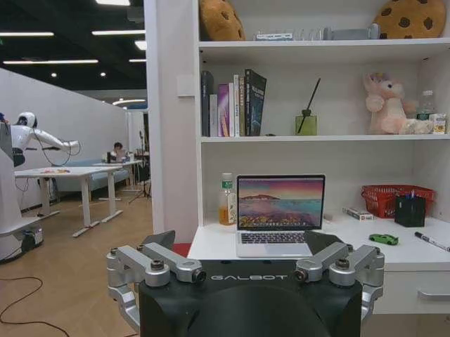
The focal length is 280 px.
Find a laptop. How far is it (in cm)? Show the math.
Location: (278, 206)
Edges: (238, 216), (322, 216)
Size in the image = 322 - 238 = 84 px
Real size ≈ 29.4 cm
Distance = focal length * real size / size in the image = 280 * 29.4 / 84 = 98.0 cm
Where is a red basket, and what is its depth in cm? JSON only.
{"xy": [378, 196], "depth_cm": 113.5}
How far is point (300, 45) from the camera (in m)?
1.008
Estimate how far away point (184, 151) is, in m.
1.292
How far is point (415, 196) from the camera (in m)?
1.066
